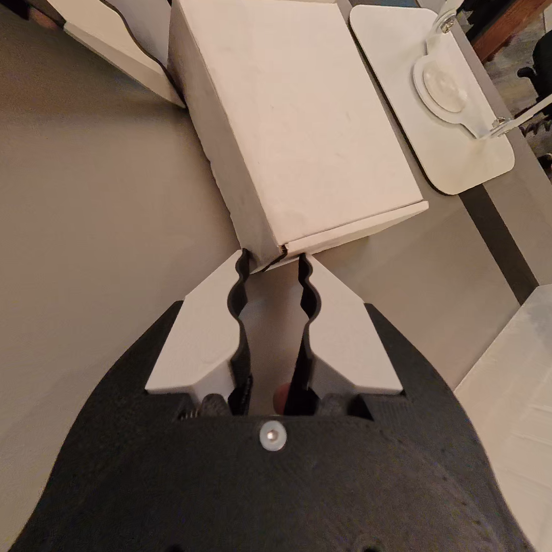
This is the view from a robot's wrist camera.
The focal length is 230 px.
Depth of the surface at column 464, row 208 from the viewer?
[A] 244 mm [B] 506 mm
[A]
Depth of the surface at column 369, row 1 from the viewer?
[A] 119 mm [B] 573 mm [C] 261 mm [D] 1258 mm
[C]
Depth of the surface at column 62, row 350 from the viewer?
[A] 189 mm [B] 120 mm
[B]
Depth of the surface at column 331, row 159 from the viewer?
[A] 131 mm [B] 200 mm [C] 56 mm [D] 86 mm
[A]
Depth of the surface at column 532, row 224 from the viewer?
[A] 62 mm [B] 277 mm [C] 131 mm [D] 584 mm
[B]
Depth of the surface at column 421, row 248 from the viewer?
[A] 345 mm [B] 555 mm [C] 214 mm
[C]
